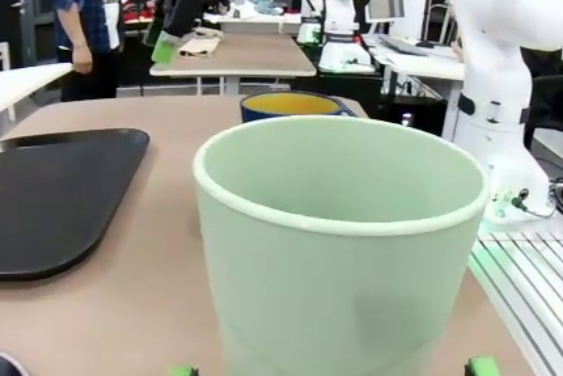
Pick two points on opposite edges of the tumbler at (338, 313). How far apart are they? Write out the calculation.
Physical span ≈ 7.0 cm
Edges: (220, 330), (454, 298)
Apparent span = √((454 − 220)² + (330 − 298)²) = 236 px
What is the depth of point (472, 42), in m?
0.686
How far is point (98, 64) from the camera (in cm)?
196.9
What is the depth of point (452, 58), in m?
2.166
